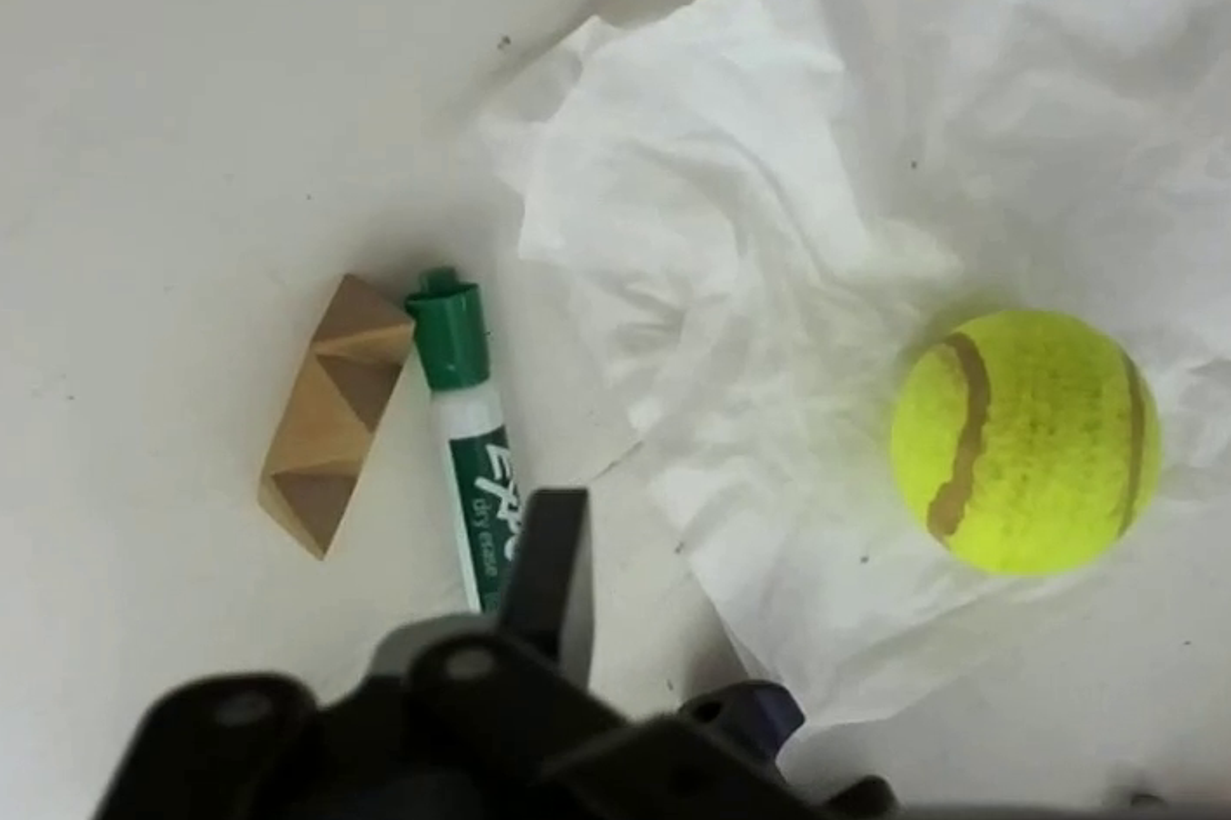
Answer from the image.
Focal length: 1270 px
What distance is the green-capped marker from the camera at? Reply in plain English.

The camera is 30.5 centimetres from the green-capped marker.

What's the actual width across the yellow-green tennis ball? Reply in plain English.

About 6.0 centimetres across.

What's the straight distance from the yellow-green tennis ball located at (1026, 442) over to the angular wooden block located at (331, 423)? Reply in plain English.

About 15.7 centimetres apart.

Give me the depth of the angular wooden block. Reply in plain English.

I'd estimate 29.5 centimetres.

